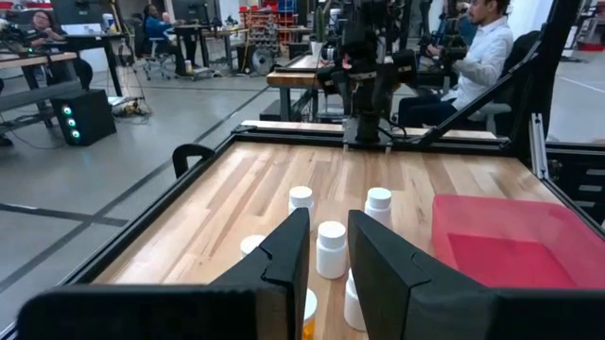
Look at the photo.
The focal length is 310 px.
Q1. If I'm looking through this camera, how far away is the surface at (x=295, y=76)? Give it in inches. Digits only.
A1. 67

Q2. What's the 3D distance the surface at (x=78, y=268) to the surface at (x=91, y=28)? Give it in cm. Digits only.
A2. 409

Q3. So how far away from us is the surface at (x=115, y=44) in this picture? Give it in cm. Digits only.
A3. 463

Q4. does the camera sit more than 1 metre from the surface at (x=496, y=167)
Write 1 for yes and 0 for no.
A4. 0

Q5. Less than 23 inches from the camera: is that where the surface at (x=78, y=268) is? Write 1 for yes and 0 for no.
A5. 1

